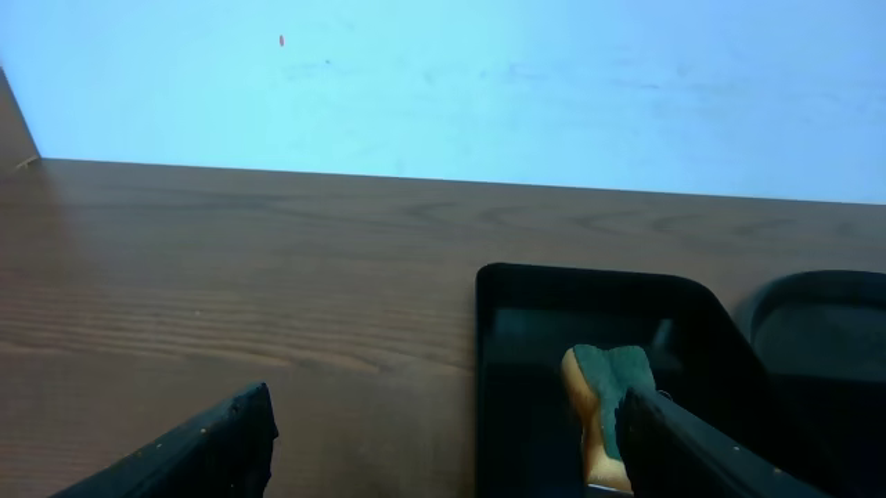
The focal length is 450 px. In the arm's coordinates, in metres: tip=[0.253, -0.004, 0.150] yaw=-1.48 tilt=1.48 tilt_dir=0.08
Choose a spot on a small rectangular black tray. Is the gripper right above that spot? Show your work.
Small rectangular black tray: at (548, 309)
Spot straight below the gripper: below the image
Gap right in the image: about 0.096 m
Gap up in the image: about 0.233 m
Image right, in the arm's axes = (cos(yaw), sin(yaw)) = (cos(-1.48), sin(-1.48)) = (0.091, -0.996)
Image up, in the arm's axes = (-sin(yaw), cos(yaw)) = (0.996, 0.091)
Move = gap right * image right + gap up * image up = 0.096 * (0.091, -0.996) + 0.233 * (0.996, 0.091) = (0.241, -0.074) m
Goal = tip + move = (0.253, -0.004) + (0.241, -0.074) = (0.494, -0.078) m
Distance to move = sqrt(0.241^2 + (-0.074)^2) = 0.252 m
Lined up (within 0.02 m)? 0.252 >= 0.02, so no
